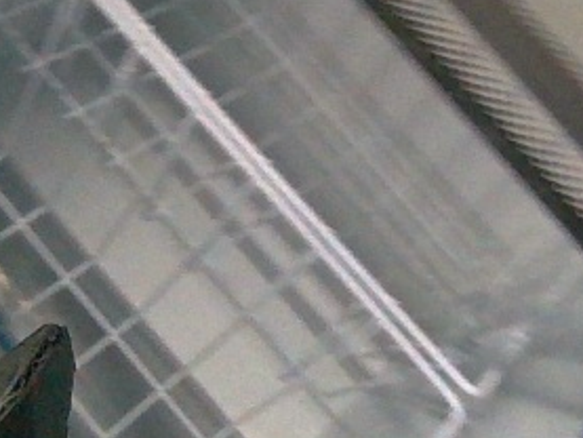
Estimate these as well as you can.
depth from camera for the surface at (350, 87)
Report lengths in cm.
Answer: 55.3 centimeters from the camera.
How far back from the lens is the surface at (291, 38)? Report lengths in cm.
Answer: 55.9 centimeters from the camera.
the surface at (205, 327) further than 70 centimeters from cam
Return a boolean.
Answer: false
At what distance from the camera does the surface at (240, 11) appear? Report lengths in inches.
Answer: Estimated at 22.0 inches.
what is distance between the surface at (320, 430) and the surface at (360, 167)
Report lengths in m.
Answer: Best guess: 0.170 meters.
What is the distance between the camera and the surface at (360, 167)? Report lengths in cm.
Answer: 55.1 centimeters or so.
